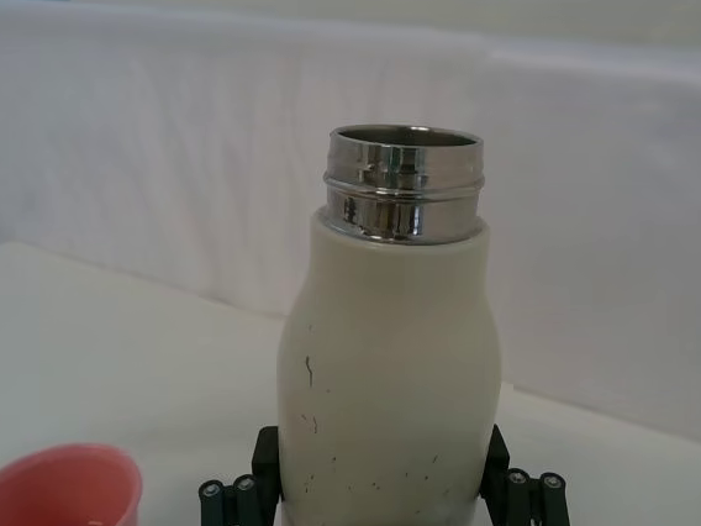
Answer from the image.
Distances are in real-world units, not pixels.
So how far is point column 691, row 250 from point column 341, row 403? ~0.355 metres
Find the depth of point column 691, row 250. ~0.359 metres
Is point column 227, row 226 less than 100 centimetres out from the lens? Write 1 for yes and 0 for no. 1
